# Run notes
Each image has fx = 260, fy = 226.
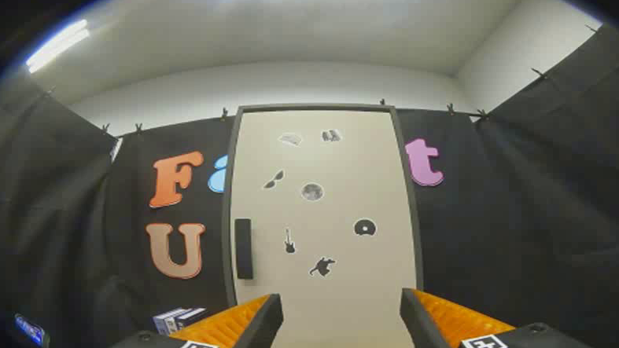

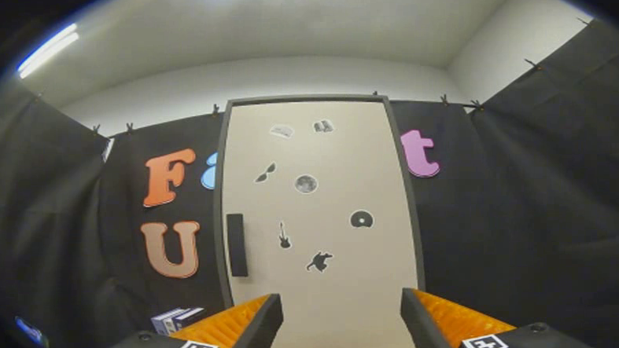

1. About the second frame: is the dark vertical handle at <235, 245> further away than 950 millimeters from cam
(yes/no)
No.
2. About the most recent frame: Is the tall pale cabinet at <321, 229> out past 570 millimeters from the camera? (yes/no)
No.
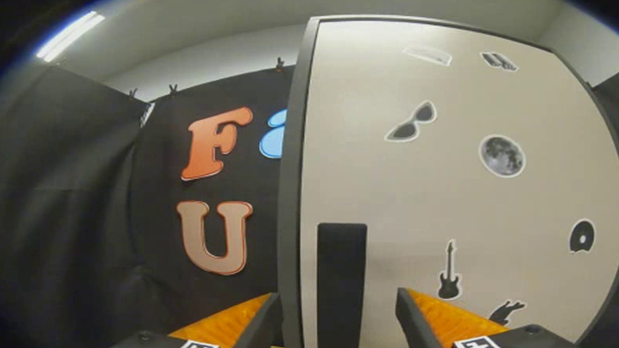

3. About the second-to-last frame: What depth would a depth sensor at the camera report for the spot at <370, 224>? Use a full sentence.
The spot at <370, 224> appears at a camera distance of 415 millimeters.
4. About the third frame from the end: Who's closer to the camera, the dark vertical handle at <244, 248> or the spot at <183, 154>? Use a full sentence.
Of the dark vertical handle at <244, 248> and the spot at <183, 154>, the lower depth value goes to the dark vertical handle at <244, 248>.
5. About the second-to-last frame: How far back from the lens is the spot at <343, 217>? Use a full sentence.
Seen from the camera, the spot at <343, 217> lies at a depth of 420 millimeters.
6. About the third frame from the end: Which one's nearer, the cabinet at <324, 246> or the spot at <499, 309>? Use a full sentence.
Depth-wise, of the cabinet at <324, 246> and the spot at <499, 309>, the nearer is the cabinet at <324, 246>.
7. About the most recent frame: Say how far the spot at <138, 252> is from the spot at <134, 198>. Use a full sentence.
The straight-line distance between the spot at <138, 252> and the spot at <134, 198> is 260 millimeters.
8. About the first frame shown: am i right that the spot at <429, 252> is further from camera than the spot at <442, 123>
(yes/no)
No.
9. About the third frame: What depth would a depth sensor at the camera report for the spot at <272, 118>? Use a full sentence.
The distance from the camera to the spot at <272, 118> is 870 millimeters.
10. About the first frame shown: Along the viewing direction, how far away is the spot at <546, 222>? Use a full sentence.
The estimated depth of the spot at <546, 222> from the camera is 714 millimeters.
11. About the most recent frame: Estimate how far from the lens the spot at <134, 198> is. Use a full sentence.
The estimated depth of the spot at <134, 198> from the camera is 917 millimeters.
